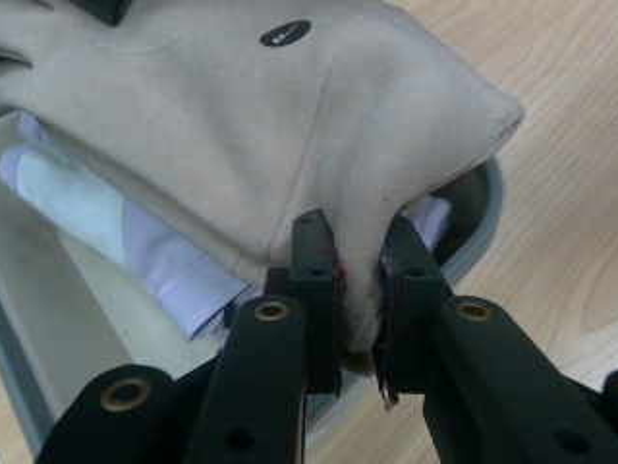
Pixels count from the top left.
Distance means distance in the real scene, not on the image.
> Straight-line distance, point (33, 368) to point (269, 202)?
13.4 centimetres
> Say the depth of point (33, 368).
17.1 centimetres
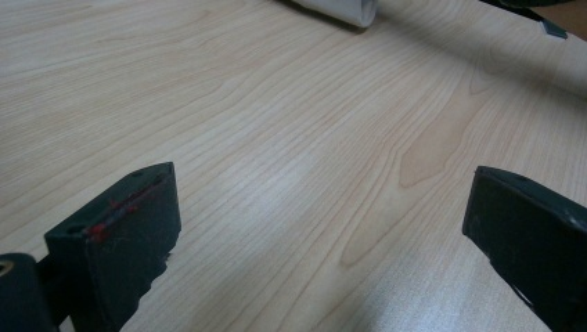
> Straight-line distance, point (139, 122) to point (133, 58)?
6.9 centimetres
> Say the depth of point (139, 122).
16.7 centimetres
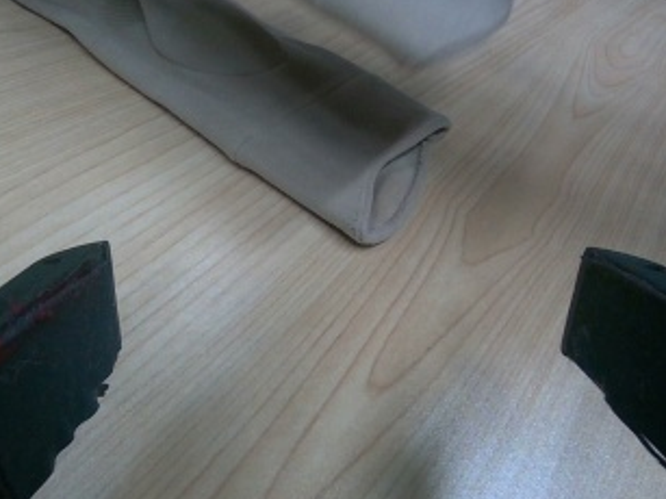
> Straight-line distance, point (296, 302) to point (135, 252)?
5.1 centimetres
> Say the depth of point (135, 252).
13.9 centimetres
